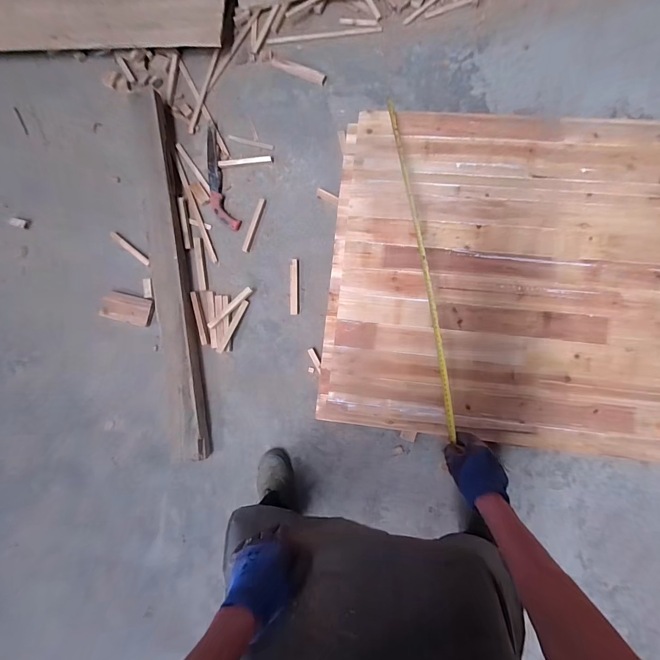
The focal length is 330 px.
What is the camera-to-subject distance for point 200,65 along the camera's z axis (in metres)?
1.171

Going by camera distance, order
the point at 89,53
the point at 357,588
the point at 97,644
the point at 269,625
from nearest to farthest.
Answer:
the point at 269,625 < the point at 357,588 < the point at 97,644 < the point at 89,53

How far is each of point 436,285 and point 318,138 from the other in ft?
2.169

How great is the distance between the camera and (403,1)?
1.131 meters

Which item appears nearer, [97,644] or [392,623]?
[392,623]

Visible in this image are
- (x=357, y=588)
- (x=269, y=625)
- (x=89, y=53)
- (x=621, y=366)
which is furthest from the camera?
(x=89, y=53)

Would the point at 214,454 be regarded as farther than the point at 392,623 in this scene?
Yes

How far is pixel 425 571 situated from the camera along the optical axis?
0.527 meters

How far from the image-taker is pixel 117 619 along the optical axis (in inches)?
39.41

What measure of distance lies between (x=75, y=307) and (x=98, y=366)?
8.64 inches

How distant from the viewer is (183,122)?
1.156 meters

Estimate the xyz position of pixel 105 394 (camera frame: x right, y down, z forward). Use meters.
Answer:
(-0.750, 0.215, 1.092)

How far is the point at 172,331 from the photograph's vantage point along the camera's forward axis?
1029 millimetres

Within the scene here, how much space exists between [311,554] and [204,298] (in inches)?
31.32

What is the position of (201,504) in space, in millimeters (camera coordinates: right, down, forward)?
(-411, 556, 1043)

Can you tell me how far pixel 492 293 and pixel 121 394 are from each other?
118.6 cm

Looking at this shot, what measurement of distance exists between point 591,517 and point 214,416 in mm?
1149

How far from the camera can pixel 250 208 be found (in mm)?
1094

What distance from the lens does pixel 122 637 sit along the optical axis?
3.212 feet

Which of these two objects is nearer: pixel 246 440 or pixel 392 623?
pixel 392 623

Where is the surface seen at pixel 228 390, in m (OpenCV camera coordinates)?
(-0.320, 0.190, 1.031)

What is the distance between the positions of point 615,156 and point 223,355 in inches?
50.48

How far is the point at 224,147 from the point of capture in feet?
3.707
